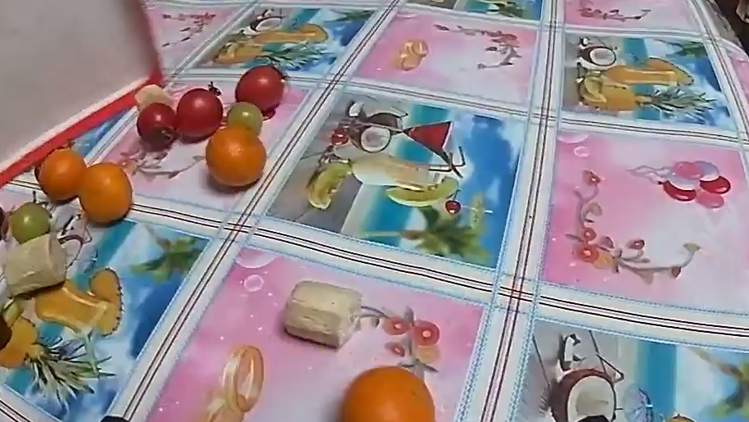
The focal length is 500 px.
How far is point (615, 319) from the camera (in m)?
0.204
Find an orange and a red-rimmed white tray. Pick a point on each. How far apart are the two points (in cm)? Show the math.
Orange: pixel (387, 413), depth: about 17.2 cm
Red-rimmed white tray: pixel (5, 36), depth: about 26.1 cm
Offset in the image plane: about 33.6 cm
Depth offset = 26.1 - 17.2 = 8.9 cm
Distance = sqrt(offset in the image plane^2 + depth offset^2) = sqrt(33.6^2 + 8.9^2) = 34.8 cm
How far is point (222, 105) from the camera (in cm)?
33.0
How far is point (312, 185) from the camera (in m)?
0.273
